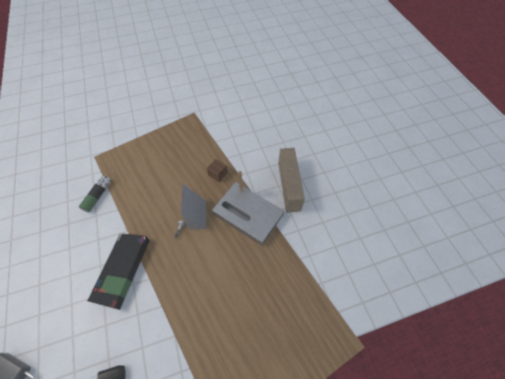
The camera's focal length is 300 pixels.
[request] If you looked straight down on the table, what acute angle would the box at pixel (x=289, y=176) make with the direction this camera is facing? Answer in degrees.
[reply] 5°
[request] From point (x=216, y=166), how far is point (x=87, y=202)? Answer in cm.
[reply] 23.5 centimetres
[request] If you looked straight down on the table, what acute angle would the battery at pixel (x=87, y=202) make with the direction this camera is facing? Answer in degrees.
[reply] 20°
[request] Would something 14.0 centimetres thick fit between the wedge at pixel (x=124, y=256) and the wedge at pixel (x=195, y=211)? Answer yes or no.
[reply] No
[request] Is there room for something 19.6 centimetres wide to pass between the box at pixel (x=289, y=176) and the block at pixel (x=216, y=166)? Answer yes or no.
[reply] No
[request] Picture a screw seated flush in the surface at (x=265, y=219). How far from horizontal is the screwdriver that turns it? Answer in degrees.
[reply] 90°
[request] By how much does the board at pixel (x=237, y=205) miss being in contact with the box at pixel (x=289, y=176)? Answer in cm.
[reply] 0.7 centimetres
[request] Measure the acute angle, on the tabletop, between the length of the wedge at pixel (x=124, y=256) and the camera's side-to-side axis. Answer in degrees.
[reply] 76°
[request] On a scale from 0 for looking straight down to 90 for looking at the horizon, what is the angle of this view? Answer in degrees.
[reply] 30°
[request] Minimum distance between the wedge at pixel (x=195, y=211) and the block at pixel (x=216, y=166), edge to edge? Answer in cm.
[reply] 4.5 centimetres
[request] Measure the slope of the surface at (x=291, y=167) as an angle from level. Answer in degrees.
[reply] 0°
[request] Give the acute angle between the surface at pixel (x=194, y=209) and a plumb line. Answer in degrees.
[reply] 24°
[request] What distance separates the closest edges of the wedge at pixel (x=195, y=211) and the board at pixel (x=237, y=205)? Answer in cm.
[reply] 1.3 centimetres
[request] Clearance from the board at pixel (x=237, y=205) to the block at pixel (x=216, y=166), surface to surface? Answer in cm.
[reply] 3.2 centimetres
